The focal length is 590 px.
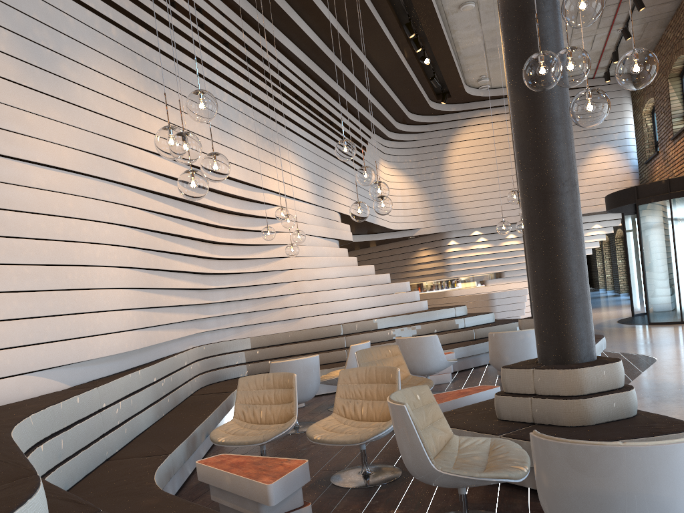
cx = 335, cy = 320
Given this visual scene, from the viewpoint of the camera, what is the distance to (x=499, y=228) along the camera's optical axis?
671 centimetres

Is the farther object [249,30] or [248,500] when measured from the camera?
[249,30]

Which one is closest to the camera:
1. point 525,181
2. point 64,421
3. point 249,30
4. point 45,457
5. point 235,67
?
point 45,457

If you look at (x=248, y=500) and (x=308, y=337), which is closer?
(x=248, y=500)

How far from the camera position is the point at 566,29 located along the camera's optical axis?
2.59m

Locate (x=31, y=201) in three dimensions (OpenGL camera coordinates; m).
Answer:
(-2.10, 0.82, -4.06)

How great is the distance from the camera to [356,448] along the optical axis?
514cm

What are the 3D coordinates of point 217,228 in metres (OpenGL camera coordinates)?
(-1.43, 1.11, -7.16)

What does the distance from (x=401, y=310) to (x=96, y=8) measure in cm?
621

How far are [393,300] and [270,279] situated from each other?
2419 millimetres

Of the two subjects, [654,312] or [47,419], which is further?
[654,312]

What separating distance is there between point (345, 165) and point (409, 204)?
448 cm

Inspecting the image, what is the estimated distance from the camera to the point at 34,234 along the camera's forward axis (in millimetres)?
4058

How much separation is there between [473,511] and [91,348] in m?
2.99

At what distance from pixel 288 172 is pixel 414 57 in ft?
16.5

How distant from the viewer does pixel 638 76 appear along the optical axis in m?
2.48

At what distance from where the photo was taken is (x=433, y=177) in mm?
15874

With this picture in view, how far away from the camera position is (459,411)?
4.46 meters

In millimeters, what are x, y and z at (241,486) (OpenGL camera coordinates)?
(-544, -966, -3419)

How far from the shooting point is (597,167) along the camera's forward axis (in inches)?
610

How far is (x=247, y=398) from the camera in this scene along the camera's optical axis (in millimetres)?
4907

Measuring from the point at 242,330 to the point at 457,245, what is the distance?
961 centimetres

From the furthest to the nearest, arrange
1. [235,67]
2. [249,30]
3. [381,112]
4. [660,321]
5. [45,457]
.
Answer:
[381,112] → [660,321] → [249,30] → [235,67] → [45,457]
